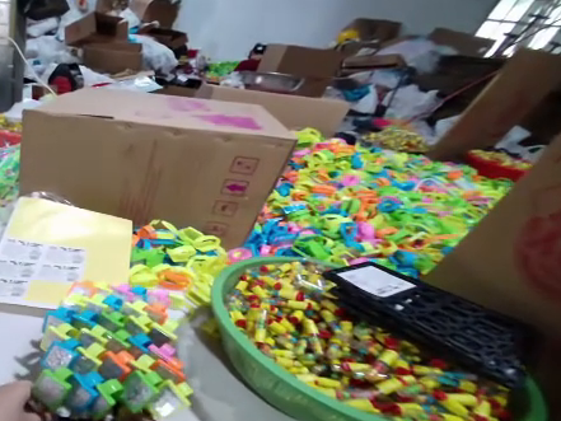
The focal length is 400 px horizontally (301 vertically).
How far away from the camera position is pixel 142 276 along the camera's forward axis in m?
0.697

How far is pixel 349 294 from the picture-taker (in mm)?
598

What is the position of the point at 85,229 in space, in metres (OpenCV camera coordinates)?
(-0.345, 0.045, 0.693)

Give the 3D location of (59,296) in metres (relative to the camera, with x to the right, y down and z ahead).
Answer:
(-0.320, 0.178, 0.543)

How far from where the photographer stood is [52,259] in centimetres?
61.4

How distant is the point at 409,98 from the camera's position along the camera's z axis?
4.440m

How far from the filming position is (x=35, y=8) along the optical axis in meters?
1.190

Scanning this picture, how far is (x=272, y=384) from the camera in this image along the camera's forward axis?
48.9 centimetres

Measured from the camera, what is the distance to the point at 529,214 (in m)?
0.771

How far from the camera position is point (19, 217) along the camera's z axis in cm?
64.1

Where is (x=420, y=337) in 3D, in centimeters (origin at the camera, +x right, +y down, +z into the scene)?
(14.5, 19.5, 57.3)

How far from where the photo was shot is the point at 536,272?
724 millimetres
